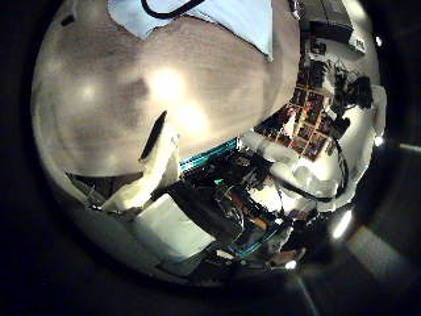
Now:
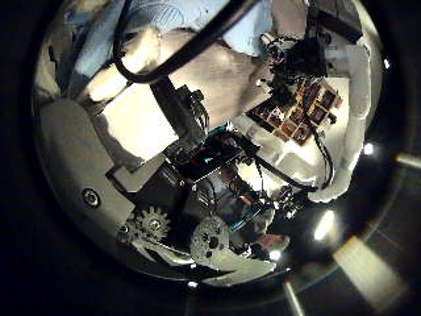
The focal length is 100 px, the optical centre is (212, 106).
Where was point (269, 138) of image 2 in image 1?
[280, 153]
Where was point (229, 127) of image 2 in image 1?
[239, 144]
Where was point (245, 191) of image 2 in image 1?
[259, 213]
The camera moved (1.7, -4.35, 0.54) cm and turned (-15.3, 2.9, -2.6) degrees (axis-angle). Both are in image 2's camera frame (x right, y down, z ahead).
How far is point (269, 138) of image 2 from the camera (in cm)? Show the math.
Same point in image 1: (280, 153)
Lens distortion: too large to triangulate
Depth ≈ 42.0 cm
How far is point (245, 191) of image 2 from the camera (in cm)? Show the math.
Same point in image 1: (259, 213)
Lens distortion: too large to triangulate
Depth ≈ 60.2 cm
